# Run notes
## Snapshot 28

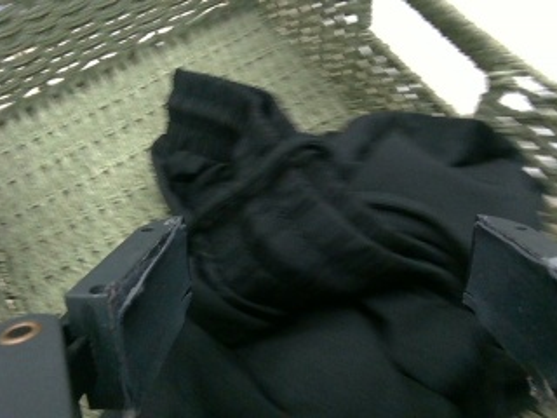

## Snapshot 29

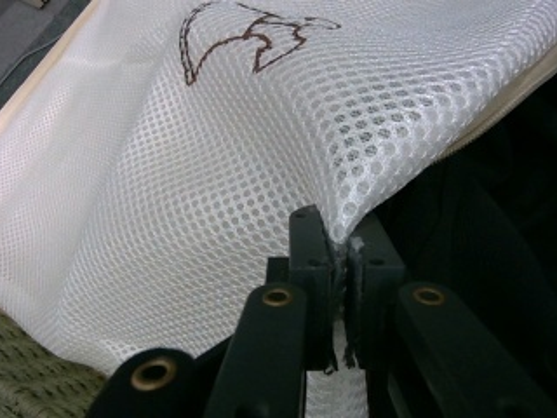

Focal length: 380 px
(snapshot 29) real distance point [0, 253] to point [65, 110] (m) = 0.13
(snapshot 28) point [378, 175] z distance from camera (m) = 0.19
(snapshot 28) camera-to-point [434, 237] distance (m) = 0.17
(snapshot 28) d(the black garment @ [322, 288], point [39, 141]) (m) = 0.23
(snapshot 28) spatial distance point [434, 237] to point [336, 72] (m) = 0.16
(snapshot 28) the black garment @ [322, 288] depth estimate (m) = 0.17
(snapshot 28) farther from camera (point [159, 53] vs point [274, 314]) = point [159, 53]
